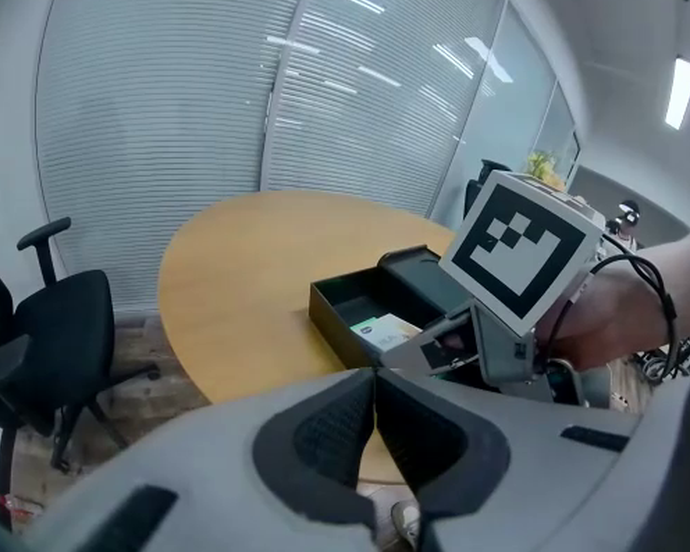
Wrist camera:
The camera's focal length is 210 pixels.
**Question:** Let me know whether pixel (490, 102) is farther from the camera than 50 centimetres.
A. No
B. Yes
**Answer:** B. Yes

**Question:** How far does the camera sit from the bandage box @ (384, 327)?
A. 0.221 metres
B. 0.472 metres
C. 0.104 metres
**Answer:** A. 0.221 metres

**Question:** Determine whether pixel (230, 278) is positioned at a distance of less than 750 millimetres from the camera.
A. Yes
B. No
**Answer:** A. Yes

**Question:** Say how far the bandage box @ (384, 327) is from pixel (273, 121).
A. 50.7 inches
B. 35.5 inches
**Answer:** B. 35.5 inches

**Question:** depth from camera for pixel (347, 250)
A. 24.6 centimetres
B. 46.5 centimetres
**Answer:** B. 46.5 centimetres

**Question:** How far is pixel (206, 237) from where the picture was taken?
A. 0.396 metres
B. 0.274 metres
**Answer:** A. 0.396 metres

